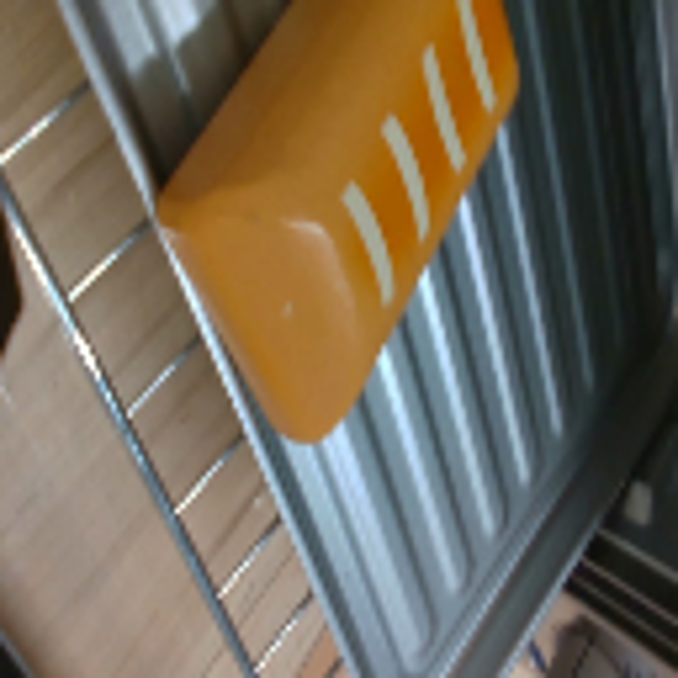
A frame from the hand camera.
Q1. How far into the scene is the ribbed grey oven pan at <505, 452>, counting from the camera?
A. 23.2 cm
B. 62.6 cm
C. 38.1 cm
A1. A. 23.2 cm

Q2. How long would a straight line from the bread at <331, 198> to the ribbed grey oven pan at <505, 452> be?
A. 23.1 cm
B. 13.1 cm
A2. B. 13.1 cm

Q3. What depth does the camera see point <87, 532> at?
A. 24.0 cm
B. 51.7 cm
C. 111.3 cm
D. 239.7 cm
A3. A. 24.0 cm

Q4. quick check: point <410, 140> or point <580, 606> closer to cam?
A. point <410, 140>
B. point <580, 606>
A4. A. point <410, 140>

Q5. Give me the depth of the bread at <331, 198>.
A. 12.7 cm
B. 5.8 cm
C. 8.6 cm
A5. A. 12.7 cm

